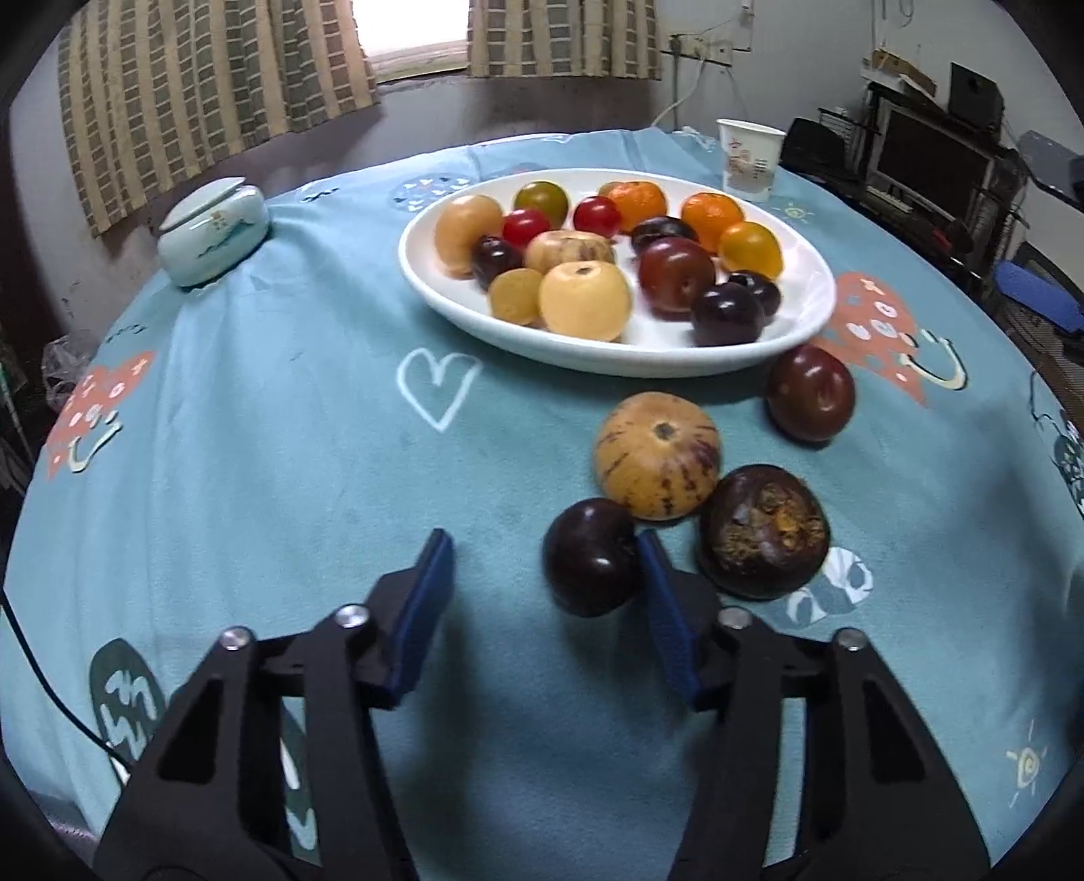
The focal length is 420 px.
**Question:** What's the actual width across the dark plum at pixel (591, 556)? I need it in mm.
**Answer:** About 27 mm across.

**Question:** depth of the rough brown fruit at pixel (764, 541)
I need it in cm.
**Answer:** I'd estimate 10.4 cm.

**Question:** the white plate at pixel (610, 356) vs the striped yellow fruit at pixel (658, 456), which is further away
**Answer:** The white plate is deeper.

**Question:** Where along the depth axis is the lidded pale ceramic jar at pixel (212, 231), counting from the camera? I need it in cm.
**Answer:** Roughly 27.3 cm.

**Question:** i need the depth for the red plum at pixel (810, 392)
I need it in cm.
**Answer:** Looks like 13.4 cm.

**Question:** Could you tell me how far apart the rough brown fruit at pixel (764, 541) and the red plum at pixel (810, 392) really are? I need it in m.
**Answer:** 0.067 m or so.

